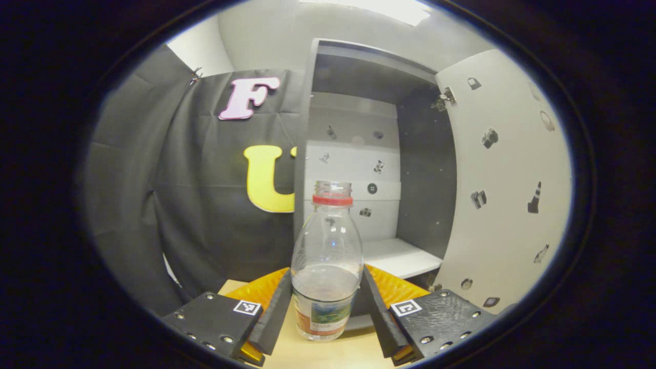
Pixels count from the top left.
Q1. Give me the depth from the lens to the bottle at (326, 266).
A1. 11 cm.

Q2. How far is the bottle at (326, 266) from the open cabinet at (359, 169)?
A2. 50 cm.

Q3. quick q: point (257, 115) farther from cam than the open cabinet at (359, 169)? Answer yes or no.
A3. Yes.

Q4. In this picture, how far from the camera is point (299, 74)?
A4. 76 cm.

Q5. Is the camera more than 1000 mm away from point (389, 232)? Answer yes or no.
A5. No.

